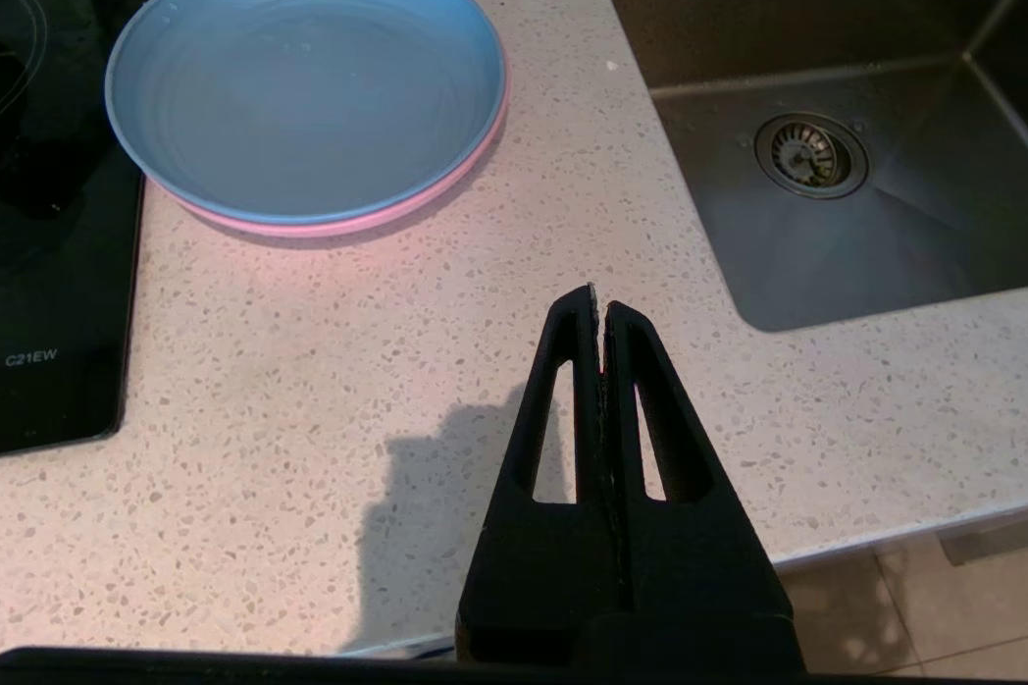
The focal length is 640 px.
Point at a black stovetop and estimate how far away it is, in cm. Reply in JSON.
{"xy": [23, 183], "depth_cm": 31.2}
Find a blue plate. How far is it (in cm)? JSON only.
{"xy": [306, 89], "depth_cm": 34.7}
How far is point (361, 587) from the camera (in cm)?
23.8
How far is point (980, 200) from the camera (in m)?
0.610
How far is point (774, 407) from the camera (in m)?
0.276
